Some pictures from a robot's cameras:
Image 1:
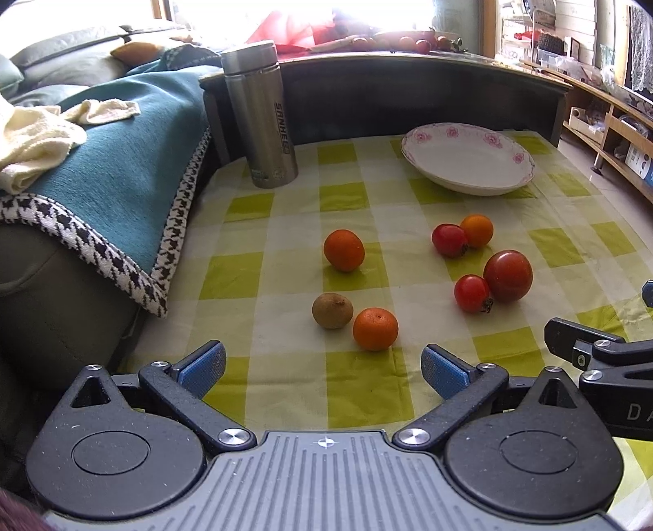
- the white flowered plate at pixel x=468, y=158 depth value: 366mm
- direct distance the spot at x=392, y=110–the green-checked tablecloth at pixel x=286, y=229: 269mm
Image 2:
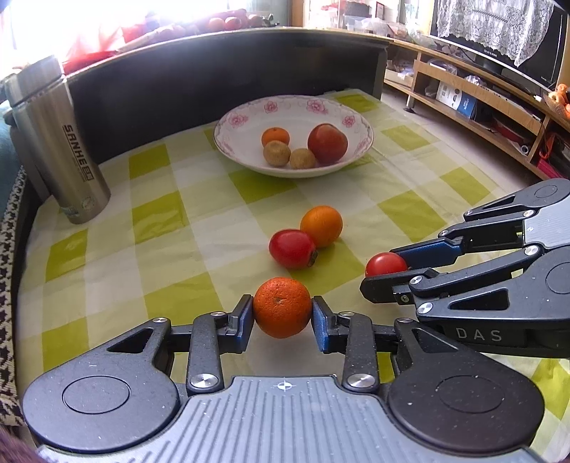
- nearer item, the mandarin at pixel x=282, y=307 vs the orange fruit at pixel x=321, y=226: the mandarin
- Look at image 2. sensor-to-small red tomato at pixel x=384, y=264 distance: 161mm
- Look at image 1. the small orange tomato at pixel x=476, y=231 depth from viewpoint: 257mm
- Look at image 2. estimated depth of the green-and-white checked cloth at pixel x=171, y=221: 234mm
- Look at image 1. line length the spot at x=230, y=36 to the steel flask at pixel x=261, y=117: 1564mm
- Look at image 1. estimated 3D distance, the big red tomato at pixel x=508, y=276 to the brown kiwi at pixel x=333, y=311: 139mm
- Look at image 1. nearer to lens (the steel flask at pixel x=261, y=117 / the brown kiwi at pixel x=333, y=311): the brown kiwi
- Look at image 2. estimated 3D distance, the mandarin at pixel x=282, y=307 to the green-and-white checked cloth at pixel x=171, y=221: 153mm
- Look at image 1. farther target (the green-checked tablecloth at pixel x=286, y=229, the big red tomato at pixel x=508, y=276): the green-checked tablecloth
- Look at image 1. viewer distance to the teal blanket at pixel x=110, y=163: 201mm
